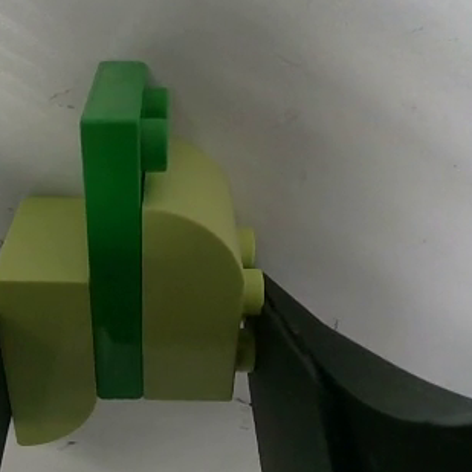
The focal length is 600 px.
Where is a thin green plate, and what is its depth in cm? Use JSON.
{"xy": [118, 193], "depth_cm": 10.1}
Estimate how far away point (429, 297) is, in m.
0.151
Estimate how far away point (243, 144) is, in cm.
13.0
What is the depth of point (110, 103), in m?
0.100
